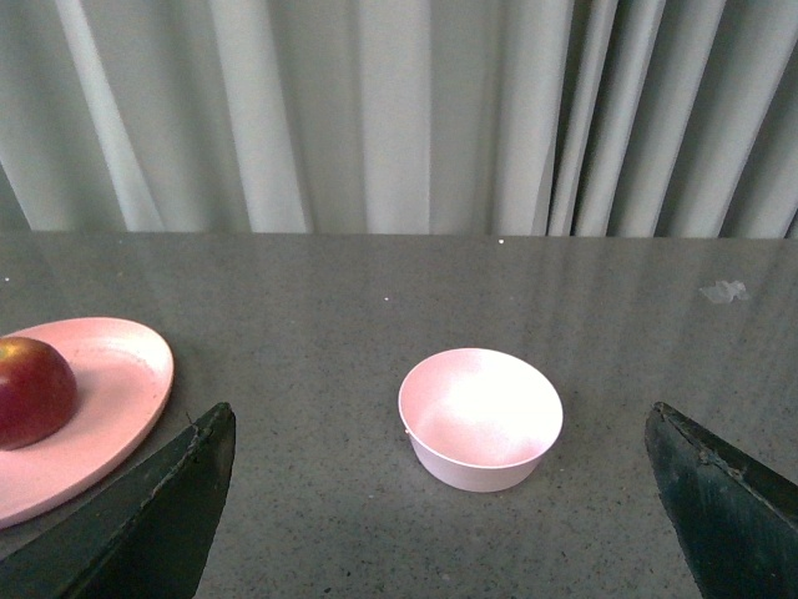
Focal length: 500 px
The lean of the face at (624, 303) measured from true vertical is 90 deg.
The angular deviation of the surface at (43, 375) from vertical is 23 deg.
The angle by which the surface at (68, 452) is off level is 1 deg.
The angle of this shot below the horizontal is 32 deg.
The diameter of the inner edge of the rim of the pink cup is 4.6 inches.
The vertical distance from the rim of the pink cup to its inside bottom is 1.6 inches.
